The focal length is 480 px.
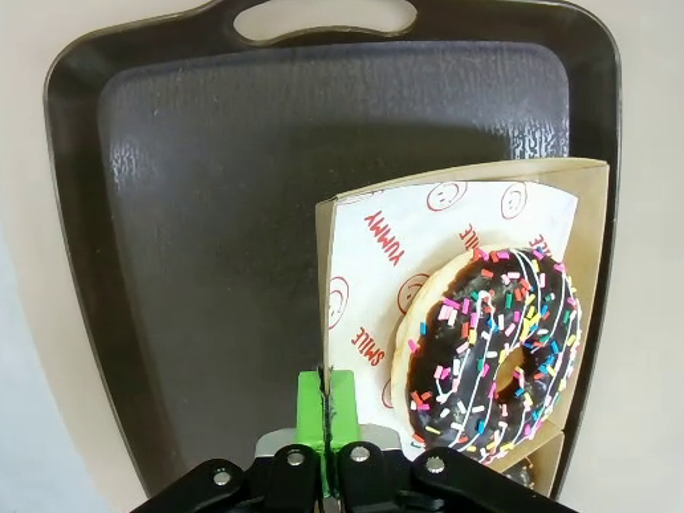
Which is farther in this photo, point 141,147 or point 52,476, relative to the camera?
point 52,476

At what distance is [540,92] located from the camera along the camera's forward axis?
0.223 meters

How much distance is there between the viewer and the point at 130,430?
26.9cm

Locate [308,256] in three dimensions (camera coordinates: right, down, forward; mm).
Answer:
(-18, 0, 253)

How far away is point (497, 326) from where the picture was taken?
161 millimetres

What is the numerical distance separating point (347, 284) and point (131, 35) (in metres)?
0.158

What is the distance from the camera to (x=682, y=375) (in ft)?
0.943

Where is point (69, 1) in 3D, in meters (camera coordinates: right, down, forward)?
(-0.151, -0.140, 0.209)

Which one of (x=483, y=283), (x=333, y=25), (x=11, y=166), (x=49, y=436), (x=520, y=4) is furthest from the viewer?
(x=49, y=436)

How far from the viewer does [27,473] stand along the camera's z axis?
32.5 centimetres

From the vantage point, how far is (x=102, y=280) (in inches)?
9.68

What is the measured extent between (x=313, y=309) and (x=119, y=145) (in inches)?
5.47

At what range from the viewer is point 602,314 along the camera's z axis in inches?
9.71

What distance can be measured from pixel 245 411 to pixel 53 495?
229 millimetres

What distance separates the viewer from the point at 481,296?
0.157 metres

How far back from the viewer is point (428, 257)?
0.517 feet

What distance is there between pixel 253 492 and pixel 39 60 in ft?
0.843

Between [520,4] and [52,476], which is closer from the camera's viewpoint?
[520,4]

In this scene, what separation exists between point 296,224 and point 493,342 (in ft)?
0.407

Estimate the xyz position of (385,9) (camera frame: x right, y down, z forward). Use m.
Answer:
(0.021, -0.118, 0.209)

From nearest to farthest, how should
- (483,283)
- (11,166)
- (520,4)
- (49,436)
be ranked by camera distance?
(483,283), (520,4), (11,166), (49,436)

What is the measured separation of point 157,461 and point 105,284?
5.19 inches
